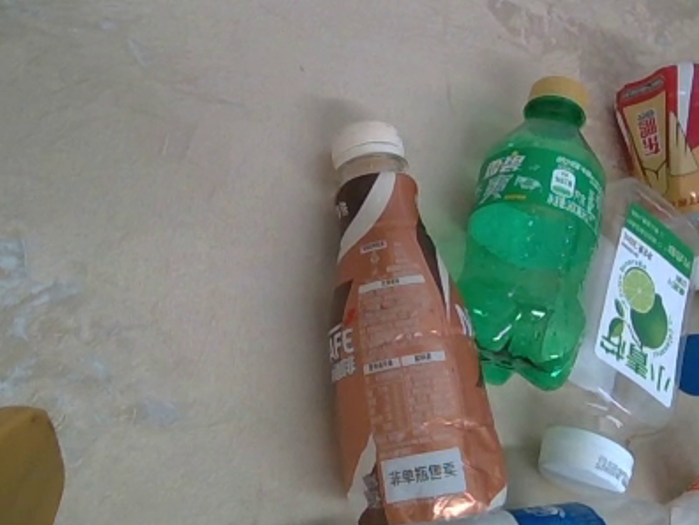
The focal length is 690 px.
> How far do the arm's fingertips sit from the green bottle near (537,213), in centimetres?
22.4 cm.
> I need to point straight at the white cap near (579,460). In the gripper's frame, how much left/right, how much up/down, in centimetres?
8.3 cm right; 17.0 cm down.
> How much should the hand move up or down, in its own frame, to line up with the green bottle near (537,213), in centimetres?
7.7 cm down.
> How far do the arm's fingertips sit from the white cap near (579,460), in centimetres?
23.9 cm.
